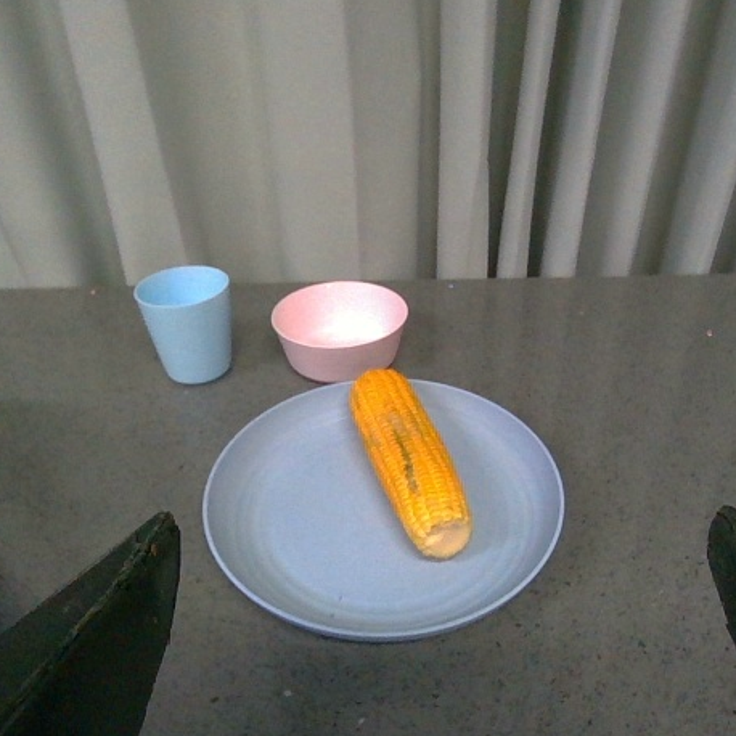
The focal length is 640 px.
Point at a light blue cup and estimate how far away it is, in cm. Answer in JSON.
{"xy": [175, 315], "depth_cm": 49.7}
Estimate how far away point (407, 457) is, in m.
0.385
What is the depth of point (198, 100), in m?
0.623
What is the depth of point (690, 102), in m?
0.639
